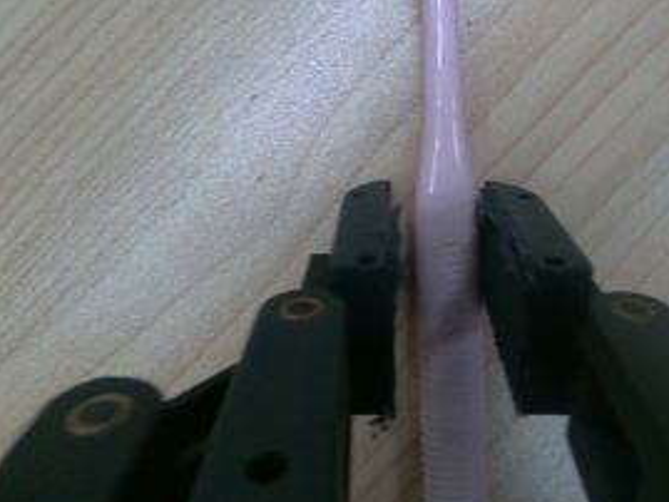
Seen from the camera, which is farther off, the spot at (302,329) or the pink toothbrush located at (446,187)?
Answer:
The pink toothbrush located at (446,187) is farther.
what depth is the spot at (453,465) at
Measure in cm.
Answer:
Estimated at 9.9 centimeters.
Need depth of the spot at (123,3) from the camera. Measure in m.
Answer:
It's about 0.111 meters away.
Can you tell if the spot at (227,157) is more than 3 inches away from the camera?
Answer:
yes
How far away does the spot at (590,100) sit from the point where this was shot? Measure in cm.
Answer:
Roughly 10.5 centimeters from the viewpoint.
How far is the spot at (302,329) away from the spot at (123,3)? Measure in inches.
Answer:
It comes to 3.2 inches.
